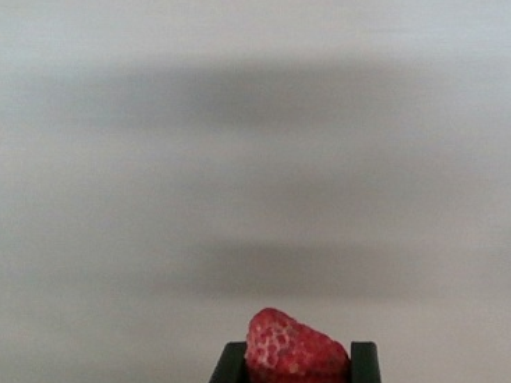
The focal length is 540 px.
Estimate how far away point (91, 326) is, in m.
0.304
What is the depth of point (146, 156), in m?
0.276
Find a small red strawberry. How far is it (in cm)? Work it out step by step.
Location: (297, 368)
Endpoints: (248, 380), (348, 380)
Span in the image = 348 − 248 = 100 px
Physical span ≈ 2.6 cm
Depth = focal length × physical span ÷ span in the image = 540 × 2.6 ÷ 100 = 14.0 cm
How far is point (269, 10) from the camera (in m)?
0.250
